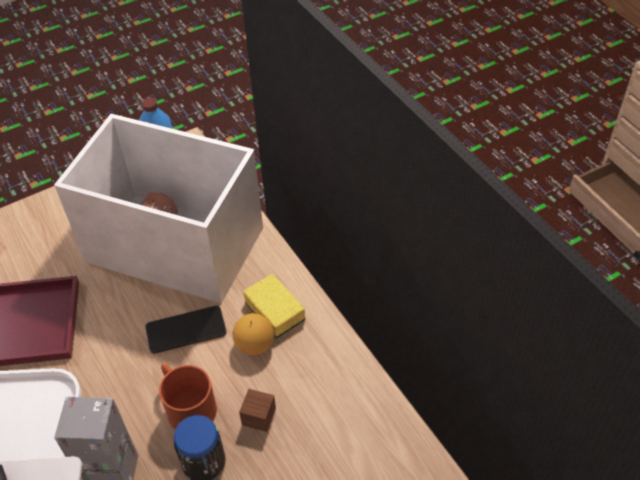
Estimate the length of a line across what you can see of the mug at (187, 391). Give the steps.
Real span ≈ 8.5 cm
Edges: (161, 398), (211, 386)
Span in pixels = √((211 − 161)² + (398 − 386)²) = 51 px
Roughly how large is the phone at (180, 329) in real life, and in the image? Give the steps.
Real span ≈ 14.1 cm
Edges: (147, 338), (223, 319)
Span in pixels = √((223 − 147)² + (338 − 319)²) = 78 px
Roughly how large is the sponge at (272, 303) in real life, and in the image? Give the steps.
Real span ≈ 10.8 cm
Edges: (255, 284), (293, 327)
Span in pixels = √((293 − 255)² + (327 − 284)²) = 57 px
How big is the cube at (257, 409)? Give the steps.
Real span ≈ 6.0 cm
Edges: (253, 427), (262, 392)
Span in pixels = √((262 − 253)² + (427 − 392)²) = 36 px
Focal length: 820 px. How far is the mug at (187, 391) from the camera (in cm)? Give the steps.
Depth = focal length × real span ÷ span in pixels = 820 × 8.5 ÷ 51 = 136.7 cm
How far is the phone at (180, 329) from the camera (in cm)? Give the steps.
Depth = focal length × real span ÷ span in pixels = 820 × 14.1 ÷ 78 = 148.2 cm
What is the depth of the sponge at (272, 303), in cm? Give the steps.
Depth = focal length × real span ÷ span in pixels = 820 × 10.8 ÷ 57 = 155.4 cm
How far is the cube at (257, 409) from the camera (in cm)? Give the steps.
Depth = focal length × real span ÷ span in pixels = 820 × 6.0 ÷ 36 = 136.7 cm
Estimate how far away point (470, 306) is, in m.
1.399
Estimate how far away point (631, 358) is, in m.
1.060
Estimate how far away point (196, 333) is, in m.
1.508
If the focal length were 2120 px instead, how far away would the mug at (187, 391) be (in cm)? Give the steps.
Depth = focal length × real span ÷ span in pixels = 2120 × 8.5 ÷ 51 = 353.3 cm
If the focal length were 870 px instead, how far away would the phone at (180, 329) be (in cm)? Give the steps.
Depth = focal length × real span ÷ span in pixels = 870 × 14.1 ÷ 78 = 157.3 cm
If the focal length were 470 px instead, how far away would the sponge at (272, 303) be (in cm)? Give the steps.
Depth = focal length × real span ÷ span in pixels = 470 × 10.8 ÷ 57 = 89.1 cm
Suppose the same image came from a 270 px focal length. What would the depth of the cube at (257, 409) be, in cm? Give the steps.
Depth = focal length × real span ÷ span in pixels = 270 × 6.0 ÷ 36 = 45.0 cm
